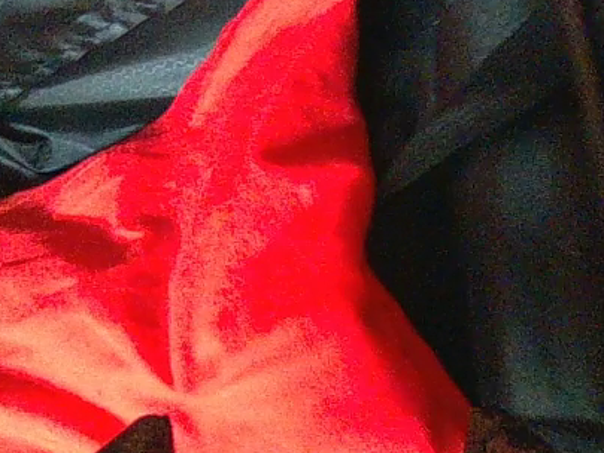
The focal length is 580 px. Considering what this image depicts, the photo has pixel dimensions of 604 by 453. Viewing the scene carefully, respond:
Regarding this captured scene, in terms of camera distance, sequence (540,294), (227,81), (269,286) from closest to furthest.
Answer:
(540,294), (269,286), (227,81)

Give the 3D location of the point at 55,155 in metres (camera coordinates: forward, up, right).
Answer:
(0.329, 0.040, -0.139)

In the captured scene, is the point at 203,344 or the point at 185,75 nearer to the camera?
the point at 203,344

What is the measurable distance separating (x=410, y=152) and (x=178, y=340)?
0.267 ft

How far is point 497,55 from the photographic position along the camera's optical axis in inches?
5.29

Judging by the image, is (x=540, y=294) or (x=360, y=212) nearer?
(x=540, y=294)

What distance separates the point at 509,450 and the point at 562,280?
0.158 ft

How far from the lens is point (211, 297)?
154mm

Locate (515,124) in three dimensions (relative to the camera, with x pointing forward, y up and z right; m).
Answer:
(0.128, 0.022, 0.047)

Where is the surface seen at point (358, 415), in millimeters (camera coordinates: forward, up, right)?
(132, -43, 13)

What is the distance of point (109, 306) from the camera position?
183mm

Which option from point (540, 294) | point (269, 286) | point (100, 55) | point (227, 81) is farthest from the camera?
point (100, 55)

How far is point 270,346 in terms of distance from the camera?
5.58 inches

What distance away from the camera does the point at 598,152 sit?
0.352ft

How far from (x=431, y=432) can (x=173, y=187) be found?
129mm

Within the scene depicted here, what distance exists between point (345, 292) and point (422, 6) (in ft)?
0.291

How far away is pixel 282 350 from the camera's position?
0.141 m

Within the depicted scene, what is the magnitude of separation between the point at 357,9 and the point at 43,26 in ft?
0.473

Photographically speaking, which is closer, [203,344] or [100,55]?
[203,344]

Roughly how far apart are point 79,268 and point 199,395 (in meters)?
0.073

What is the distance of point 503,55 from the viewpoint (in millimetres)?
132

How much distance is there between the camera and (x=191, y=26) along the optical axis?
0.821 feet

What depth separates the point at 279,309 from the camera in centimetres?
14.4
